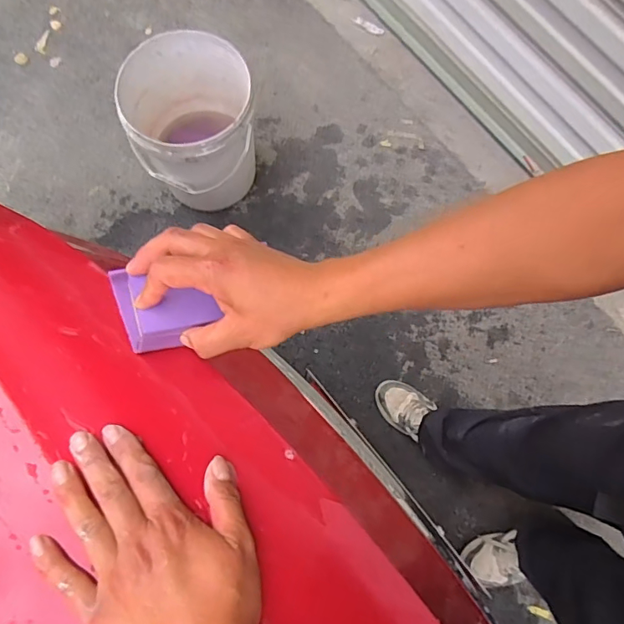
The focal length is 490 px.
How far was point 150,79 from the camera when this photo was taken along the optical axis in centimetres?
122.8

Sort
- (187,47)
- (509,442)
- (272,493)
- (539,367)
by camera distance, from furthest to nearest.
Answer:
1. (539,367)
2. (187,47)
3. (509,442)
4. (272,493)

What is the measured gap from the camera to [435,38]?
1501 millimetres

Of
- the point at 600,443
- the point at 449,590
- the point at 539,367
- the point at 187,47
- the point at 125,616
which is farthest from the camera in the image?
the point at 539,367

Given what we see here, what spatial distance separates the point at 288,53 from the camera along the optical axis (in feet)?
5.161

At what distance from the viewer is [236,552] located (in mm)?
312

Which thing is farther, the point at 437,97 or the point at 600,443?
the point at 437,97

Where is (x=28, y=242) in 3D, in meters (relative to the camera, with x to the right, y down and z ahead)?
(-0.258, -0.063, 0.446)

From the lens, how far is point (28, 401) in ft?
1.197

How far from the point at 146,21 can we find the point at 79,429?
1.666m

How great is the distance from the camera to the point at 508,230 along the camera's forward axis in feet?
1.070

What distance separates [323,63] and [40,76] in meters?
0.905

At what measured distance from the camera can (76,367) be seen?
385mm

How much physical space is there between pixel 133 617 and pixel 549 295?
1.096 feet

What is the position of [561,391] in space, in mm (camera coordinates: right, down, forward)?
(673, 213, 1324)

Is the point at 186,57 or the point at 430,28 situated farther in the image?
the point at 430,28

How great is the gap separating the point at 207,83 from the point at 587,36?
934 mm

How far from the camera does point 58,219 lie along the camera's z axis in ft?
4.788

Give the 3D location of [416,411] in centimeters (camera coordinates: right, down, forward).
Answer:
(25.3, 24.3, 119.4)

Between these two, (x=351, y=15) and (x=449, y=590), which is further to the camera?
(x=351, y=15)

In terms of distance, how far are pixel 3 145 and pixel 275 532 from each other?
5.491ft

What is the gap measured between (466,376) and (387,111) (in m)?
0.860

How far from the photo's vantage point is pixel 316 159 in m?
1.487
